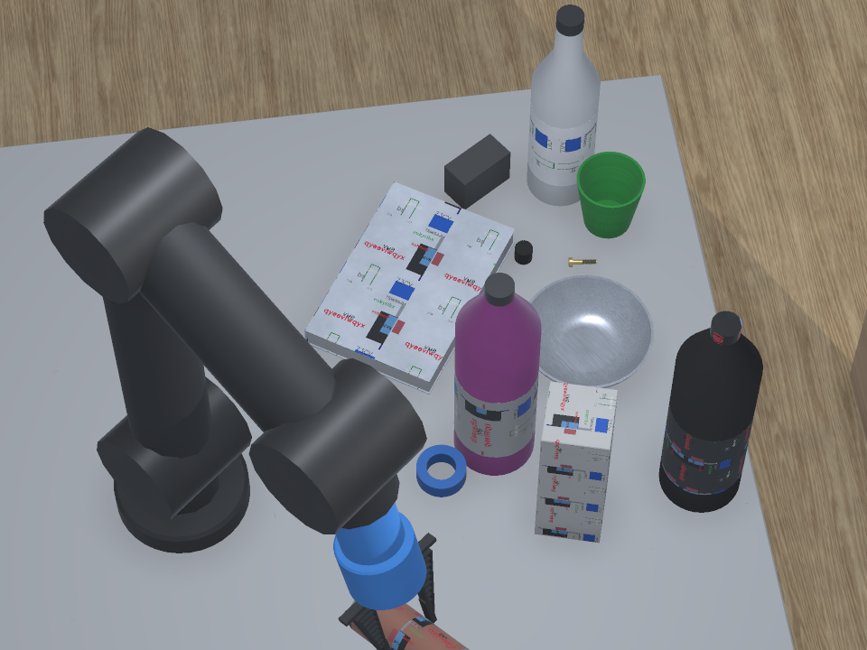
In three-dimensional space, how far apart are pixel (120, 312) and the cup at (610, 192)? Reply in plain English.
2.5 feet
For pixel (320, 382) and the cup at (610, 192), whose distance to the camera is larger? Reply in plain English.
The cup at (610, 192), I'd say.
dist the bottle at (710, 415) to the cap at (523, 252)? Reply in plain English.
Straight line: 1.4 feet.
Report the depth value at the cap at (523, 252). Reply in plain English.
9.5 feet.
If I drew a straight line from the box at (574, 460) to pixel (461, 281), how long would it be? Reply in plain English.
I get 1.2 feet.
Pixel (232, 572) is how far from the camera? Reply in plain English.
The depth is 8.9 feet.
